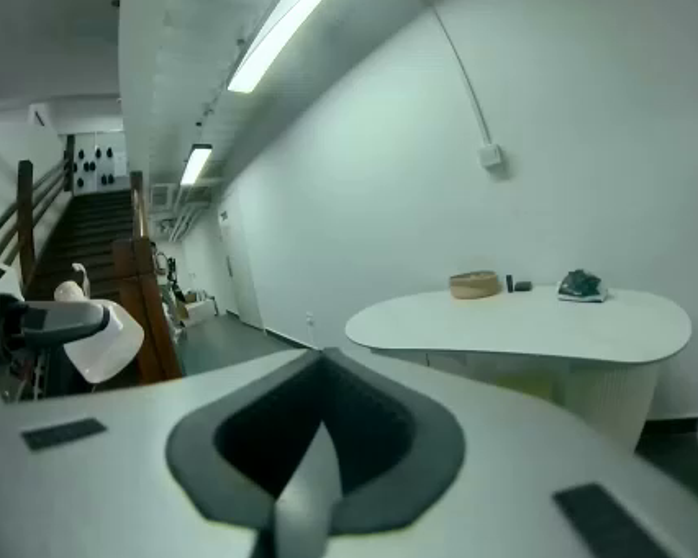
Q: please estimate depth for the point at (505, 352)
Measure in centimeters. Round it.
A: around 64 cm
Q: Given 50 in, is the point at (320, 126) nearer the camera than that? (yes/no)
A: no
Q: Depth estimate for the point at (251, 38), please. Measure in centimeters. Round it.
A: around 85 cm
